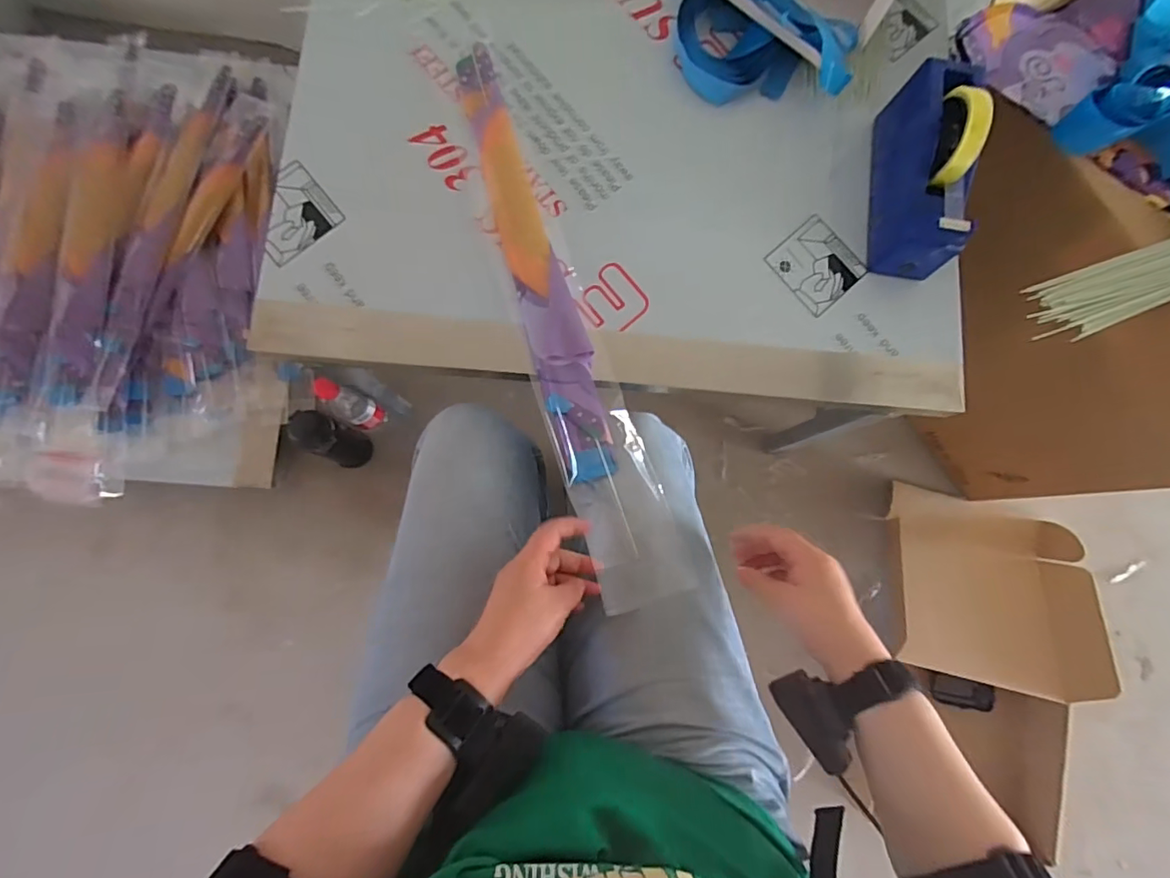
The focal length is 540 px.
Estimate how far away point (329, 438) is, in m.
0.877
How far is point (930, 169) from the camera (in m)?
0.546
